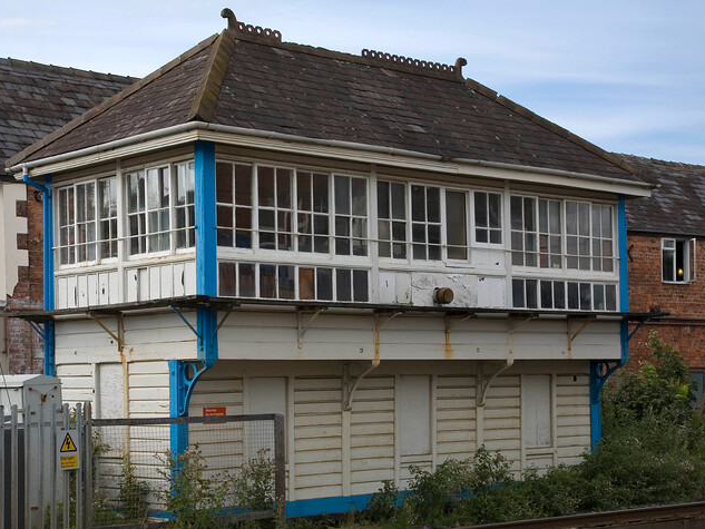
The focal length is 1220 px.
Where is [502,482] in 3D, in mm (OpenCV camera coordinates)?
(2313, 3359, 18841)

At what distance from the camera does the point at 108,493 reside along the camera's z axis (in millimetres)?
15770

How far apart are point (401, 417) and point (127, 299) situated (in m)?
4.62

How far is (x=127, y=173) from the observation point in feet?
56.1

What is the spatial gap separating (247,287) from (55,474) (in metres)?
3.96

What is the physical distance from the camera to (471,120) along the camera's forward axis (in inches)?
802

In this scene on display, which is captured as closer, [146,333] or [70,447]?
[70,447]

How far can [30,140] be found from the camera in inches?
838

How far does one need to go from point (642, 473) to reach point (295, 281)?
7018 millimetres

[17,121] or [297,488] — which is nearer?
[297,488]

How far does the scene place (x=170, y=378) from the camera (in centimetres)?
1590

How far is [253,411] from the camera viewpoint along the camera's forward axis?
1677 cm

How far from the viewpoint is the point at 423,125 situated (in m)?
19.2

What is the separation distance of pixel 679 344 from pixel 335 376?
46.9 feet

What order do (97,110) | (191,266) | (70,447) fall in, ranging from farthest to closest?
(97,110) → (191,266) → (70,447)

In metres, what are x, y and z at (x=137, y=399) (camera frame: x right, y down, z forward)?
(-2.94, 1.84, 16.68)

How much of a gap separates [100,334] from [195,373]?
7.73ft

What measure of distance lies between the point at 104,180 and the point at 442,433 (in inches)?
256

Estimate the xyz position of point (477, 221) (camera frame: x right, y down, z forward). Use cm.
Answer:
(194, -68, 1909)

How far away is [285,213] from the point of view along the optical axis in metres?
16.7

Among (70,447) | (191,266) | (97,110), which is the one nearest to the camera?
(70,447)

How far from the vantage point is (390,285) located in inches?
702
